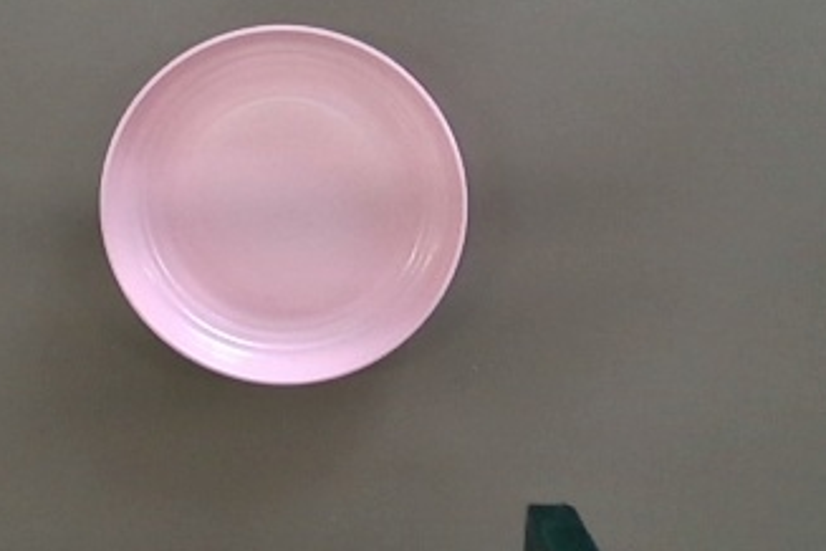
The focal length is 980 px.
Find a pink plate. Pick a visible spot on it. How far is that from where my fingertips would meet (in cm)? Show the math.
Where the fingertips would meet: pixel (239, 527), depth ≈ 16.4 cm
Pink plate: pixel (284, 185), depth ≈ 55.0 cm
Ahead = object depth - fingertip depth = 55.0 - 16.4 = 38.6 cm
Right of the fingertips ≈ 0.1 cm
Down from the fingertips ≈ -4.6 cm
Total distance = sqrt(ahead^2 + right^2 + down^2) = sqrt(38.6^2 + 0.1^2 + (-4.6)^2) = 38.9 cm
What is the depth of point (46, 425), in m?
0.576
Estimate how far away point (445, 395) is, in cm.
57.0
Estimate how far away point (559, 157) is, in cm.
54.7
